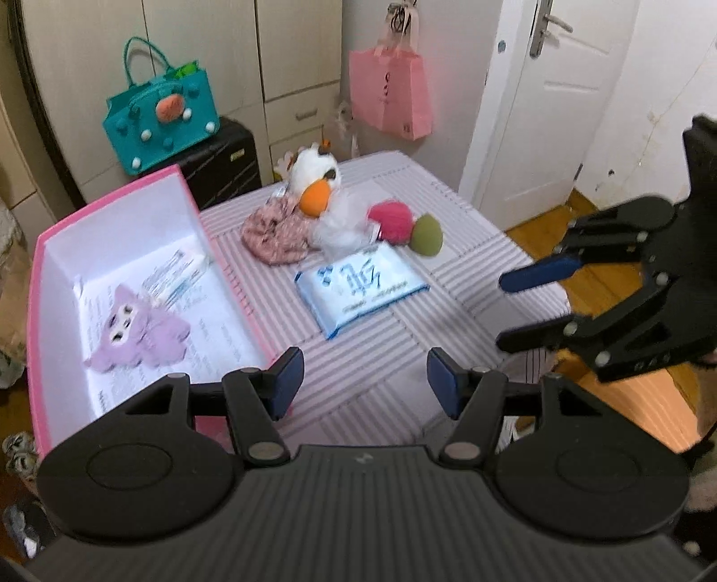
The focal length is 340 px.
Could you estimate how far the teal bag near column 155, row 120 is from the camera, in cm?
66.6 centimeters.
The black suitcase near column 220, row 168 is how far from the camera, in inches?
34.3 inches.
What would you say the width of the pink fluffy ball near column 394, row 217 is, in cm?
4.5 centimeters.
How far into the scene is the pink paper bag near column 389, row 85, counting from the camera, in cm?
92.5 centimeters.
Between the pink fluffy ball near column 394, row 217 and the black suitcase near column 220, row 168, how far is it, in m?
0.688 meters.
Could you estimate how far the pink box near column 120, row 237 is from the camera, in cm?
33.9 centimeters.
